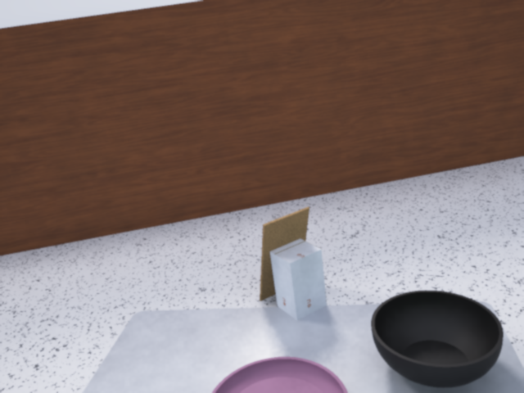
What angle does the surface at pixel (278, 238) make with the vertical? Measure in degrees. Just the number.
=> 17
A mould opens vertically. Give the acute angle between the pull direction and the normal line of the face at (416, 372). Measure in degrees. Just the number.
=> 81
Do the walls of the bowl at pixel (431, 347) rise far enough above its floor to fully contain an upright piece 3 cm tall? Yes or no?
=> Yes.
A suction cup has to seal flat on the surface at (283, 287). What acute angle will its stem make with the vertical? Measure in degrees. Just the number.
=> 90
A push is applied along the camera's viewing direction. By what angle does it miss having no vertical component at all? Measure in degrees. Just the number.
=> 21
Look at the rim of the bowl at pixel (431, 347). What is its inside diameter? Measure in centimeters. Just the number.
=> 13
